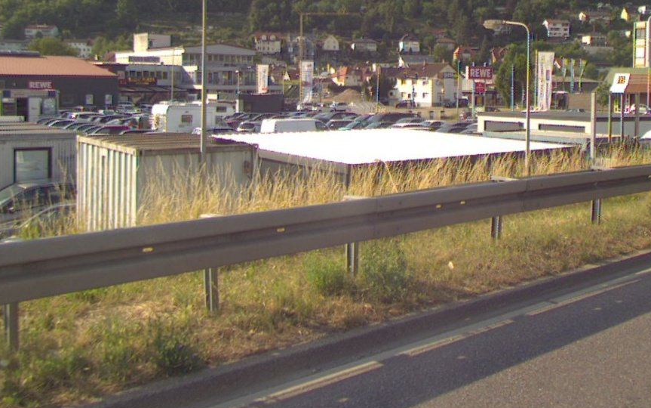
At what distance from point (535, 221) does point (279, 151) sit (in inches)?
427

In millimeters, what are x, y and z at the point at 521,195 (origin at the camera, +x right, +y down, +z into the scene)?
(1820, -85, 6959)

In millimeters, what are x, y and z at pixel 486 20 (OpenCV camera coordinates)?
(4425, -4825, 19996)

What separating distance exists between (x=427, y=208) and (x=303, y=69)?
69.8 m

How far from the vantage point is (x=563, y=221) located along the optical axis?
27.1 feet

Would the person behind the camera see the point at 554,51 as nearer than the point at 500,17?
No

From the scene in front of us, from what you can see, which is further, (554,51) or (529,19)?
(554,51)

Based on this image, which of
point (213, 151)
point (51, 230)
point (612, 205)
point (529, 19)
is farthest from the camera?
point (529, 19)

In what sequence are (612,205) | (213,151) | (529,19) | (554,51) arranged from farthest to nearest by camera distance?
1. (554,51)
2. (529,19)
3. (213,151)
4. (612,205)

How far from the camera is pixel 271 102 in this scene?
75.2 metres

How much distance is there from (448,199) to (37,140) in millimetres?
17853

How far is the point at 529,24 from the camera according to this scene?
1902 cm

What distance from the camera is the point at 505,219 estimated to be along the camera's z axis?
842 cm

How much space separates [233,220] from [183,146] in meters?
5.73

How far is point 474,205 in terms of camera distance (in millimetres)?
6451

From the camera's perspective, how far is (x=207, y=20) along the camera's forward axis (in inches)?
510

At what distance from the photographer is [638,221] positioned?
857 cm

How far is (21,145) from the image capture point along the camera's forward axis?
21232 millimetres

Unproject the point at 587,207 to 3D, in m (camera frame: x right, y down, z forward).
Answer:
(3.24, 0.03, 9.28)

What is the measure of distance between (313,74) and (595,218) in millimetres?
67263

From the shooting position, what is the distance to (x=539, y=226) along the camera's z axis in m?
8.00

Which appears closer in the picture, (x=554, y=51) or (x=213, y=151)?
(x=213, y=151)

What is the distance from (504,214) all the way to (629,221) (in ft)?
6.80
